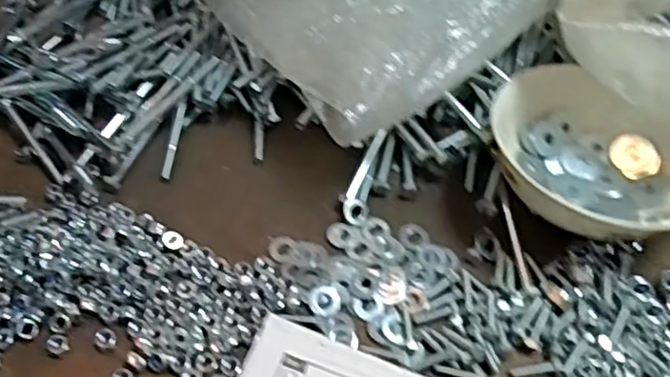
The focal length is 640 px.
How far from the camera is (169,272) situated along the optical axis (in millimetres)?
430

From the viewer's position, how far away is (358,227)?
45.9 centimetres

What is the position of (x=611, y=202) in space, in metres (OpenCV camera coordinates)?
(0.186, 0.009, 0.450)

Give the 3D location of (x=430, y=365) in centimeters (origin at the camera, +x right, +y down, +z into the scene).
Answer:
(5.6, 10.6, 39.6)

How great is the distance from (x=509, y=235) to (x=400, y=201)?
78mm

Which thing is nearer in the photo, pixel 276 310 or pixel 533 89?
pixel 276 310

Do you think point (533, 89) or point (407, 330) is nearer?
point (407, 330)

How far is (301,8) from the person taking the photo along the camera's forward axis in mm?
480

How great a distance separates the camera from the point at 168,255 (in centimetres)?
44.0

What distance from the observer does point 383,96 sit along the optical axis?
0.415 meters

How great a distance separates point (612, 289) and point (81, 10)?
1.683 ft

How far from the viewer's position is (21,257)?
16.58 inches

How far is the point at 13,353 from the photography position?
0.401 metres

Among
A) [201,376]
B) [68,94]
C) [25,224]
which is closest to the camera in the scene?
[201,376]

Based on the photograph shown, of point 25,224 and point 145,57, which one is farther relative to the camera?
point 145,57

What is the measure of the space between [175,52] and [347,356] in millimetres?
303

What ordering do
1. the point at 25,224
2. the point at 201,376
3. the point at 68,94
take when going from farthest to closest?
the point at 68,94
the point at 25,224
the point at 201,376

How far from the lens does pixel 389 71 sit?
0.413 m

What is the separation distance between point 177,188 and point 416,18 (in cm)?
21.6

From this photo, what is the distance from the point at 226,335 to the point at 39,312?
127 mm

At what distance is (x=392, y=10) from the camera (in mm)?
448

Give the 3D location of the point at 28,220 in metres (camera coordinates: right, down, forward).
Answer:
(-0.221, 0.023, 0.443)

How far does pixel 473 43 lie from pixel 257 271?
215mm
